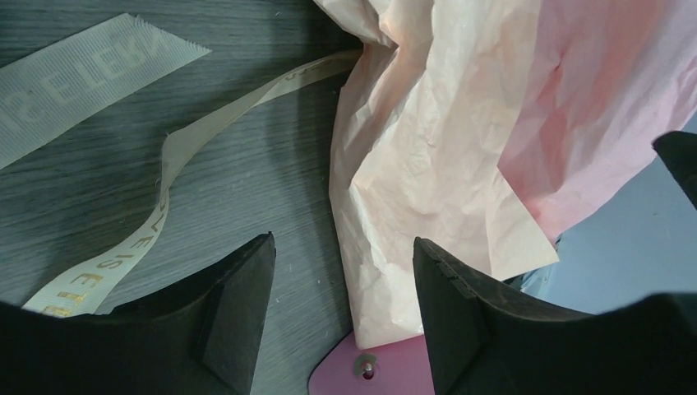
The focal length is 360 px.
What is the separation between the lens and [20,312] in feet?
0.125

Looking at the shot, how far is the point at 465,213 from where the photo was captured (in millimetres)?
285

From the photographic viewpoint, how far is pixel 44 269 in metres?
0.140

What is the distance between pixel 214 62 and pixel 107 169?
65 millimetres

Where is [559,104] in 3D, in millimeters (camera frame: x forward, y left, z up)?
(288, -173, 76)

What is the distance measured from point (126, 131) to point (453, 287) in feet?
0.456

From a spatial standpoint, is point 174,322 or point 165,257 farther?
point 165,257

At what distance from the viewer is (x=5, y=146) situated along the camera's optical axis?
12.1 centimetres

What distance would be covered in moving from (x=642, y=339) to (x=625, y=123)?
1.009 ft

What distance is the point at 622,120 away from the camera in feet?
0.890

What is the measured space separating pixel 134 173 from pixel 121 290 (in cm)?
5.7

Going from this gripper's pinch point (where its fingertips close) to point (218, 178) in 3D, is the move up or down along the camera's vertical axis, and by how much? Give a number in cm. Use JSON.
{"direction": "up", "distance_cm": 2.8}

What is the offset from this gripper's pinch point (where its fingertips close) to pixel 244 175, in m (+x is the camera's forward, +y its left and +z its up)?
(0.039, 0.052, 0.030)

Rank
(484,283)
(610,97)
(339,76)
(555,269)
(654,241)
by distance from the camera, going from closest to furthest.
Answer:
(484,283), (339,76), (610,97), (654,241), (555,269)

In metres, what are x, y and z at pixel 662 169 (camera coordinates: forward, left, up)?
(0.581, -0.520, 0.047)

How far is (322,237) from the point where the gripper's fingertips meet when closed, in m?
0.098

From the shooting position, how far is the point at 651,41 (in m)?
0.242

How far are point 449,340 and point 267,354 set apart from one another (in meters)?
0.184

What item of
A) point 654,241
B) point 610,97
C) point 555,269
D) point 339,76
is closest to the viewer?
point 339,76

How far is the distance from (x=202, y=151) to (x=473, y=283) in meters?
0.135

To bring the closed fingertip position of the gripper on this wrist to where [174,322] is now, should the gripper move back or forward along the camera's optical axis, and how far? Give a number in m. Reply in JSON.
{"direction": "back", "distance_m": 0.085}

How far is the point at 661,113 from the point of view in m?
0.296

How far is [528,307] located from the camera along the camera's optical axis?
73 millimetres

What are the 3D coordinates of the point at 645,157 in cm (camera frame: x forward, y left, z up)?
(31.8, -26.9, 3.7)

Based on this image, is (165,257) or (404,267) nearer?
(165,257)

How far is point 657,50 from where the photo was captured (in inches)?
9.60

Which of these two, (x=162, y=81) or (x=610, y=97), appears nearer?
(x=162, y=81)
